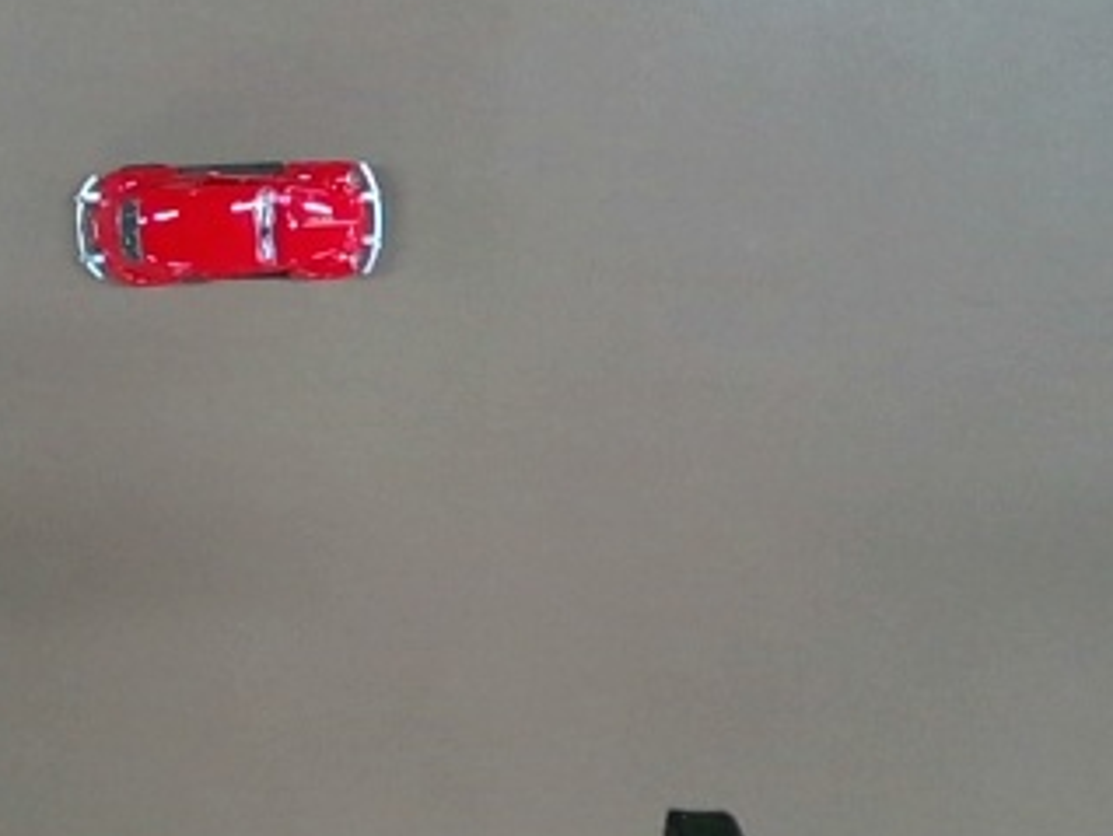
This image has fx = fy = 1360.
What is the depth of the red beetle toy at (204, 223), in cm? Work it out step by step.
True size ≈ 12.0 cm
Edge pixels: (74, 228), (382, 218)
Size in pixels = √((382 - 74)² + (228 - 218)²) = 308 px
Depth = focal length × true size / size in pixels = 1360 × 12.0 / 308 = 53.0 cm
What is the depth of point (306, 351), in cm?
54.6
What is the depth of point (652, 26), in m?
0.521
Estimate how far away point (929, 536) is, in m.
0.559
